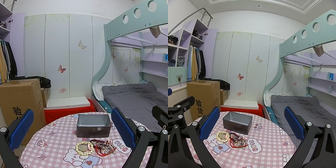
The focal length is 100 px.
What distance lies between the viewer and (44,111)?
123.1cm

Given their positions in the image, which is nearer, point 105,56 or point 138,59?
point 105,56

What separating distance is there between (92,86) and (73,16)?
48.89 inches

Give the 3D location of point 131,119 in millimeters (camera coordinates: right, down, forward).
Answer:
(49, 36, 85)

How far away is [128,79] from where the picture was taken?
1838 millimetres

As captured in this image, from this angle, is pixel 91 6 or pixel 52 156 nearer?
pixel 52 156

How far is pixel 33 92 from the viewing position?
819 millimetres

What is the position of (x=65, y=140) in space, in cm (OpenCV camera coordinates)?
(-7.3, 23.9, 35.7)

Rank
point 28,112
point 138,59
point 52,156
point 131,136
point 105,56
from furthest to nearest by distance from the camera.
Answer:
point 138,59 > point 105,56 > point 52,156 > point 28,112 > point 131,136

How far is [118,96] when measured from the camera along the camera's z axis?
1292 millimetres

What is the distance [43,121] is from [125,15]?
1640 millimetres

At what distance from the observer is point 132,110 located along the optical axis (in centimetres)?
95.7

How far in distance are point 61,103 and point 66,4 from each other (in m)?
1.695

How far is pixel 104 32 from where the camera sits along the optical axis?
1.512m

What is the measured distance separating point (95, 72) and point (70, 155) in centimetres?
146.1

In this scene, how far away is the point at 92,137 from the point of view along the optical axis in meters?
0.375

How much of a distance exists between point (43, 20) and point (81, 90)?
135.1cm

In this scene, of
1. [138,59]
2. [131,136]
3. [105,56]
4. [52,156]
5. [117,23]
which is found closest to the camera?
[131,136]

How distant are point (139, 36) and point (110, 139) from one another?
82.22 inches

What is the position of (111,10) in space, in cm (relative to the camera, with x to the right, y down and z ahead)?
(59.3, -143.7, 146.2)

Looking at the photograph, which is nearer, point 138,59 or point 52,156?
point 52,156

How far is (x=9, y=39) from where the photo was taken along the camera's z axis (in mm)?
1078

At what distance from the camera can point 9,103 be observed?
29.87 inches
